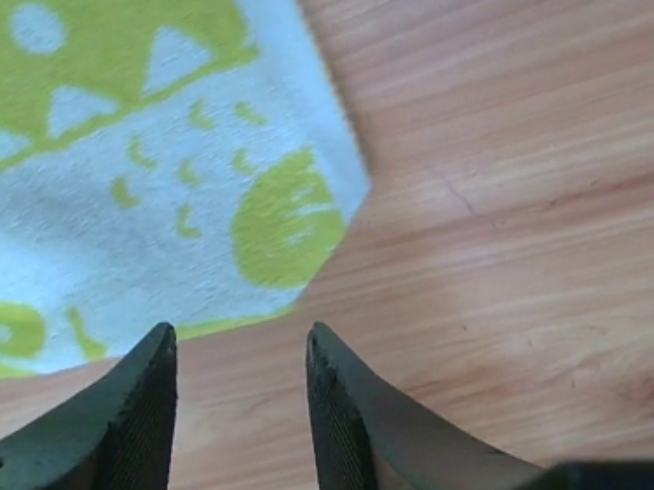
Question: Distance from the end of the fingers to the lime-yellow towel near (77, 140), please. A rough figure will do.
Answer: Approximately 0.09 m

